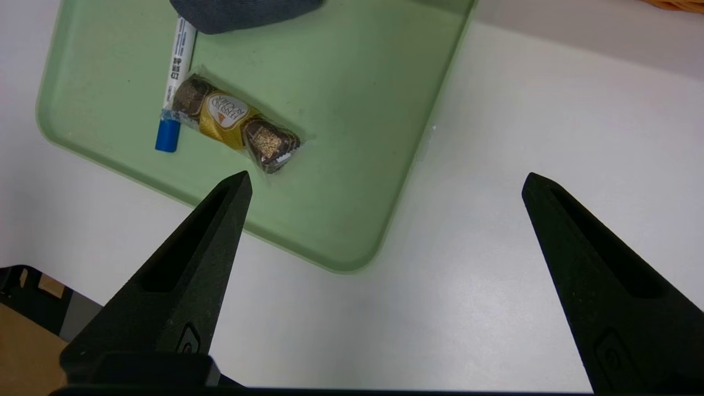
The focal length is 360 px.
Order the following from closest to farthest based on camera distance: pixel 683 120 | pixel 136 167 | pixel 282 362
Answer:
pixel 683 120 < pixel 282 362 < pixel 136 167

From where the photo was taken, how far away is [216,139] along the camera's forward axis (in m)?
0.304

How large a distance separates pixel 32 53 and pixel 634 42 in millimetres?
557

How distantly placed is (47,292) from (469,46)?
0.671 meters

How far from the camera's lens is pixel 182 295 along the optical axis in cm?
7.4

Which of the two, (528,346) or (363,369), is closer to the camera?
(528,346)

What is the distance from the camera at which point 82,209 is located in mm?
368

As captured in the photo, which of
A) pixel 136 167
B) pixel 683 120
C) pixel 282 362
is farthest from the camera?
pixel 136 167

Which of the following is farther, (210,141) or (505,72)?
(210,141)

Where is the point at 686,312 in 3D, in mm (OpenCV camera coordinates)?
(61, 21, 65)

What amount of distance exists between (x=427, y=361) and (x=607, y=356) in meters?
0.240

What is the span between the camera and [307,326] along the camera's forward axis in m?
0.316

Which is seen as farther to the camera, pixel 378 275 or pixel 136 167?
pixel 136 167

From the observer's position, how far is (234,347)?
13.11 inches

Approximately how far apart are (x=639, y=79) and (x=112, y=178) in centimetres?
46.5

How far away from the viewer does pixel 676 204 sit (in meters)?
0.250

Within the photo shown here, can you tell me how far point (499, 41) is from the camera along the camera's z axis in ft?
0.895

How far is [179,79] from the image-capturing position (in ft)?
1.053

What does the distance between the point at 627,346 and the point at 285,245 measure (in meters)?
0.275

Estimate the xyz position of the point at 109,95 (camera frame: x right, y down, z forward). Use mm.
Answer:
(-245, -105, 353)

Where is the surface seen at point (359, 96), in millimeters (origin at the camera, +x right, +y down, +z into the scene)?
(4, -86, 297)

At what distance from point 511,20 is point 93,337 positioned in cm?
31.1

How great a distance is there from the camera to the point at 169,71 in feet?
1.052
